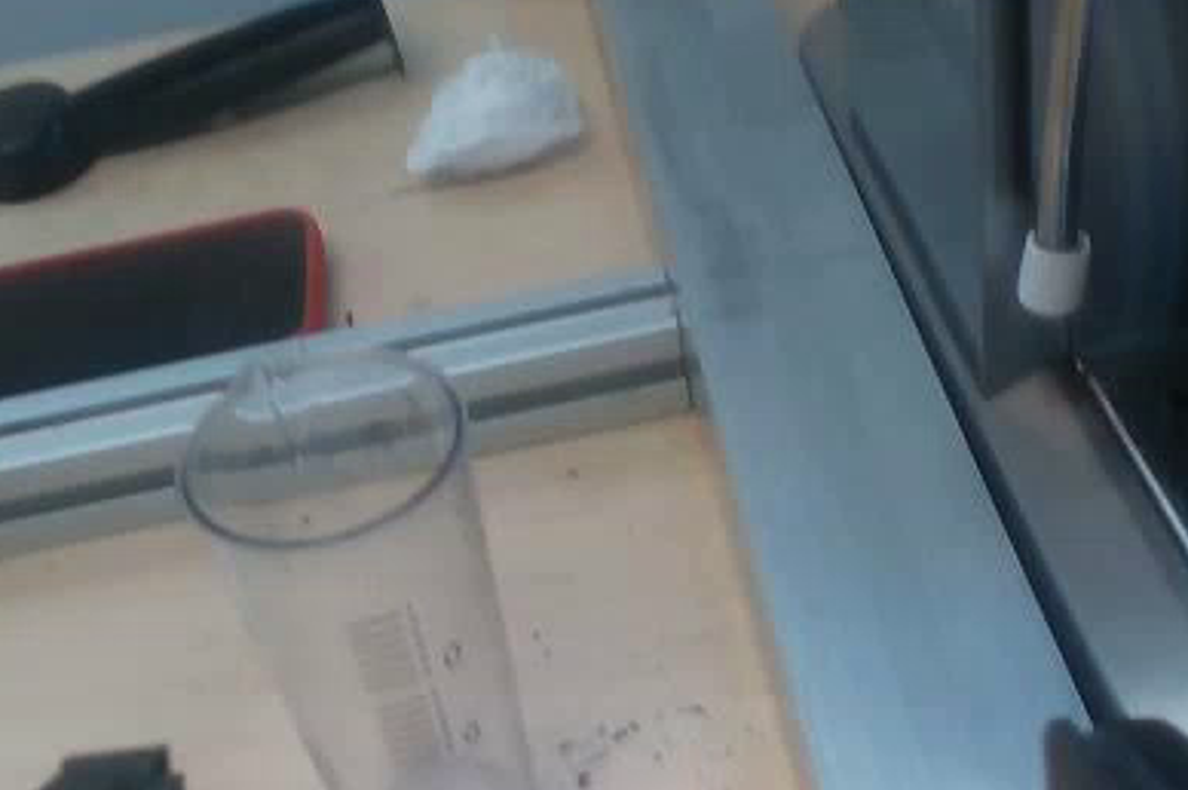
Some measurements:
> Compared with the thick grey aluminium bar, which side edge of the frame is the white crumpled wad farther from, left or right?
Right
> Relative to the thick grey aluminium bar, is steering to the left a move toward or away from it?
Away from
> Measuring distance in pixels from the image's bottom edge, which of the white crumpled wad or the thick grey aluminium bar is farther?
The white crumpled wad
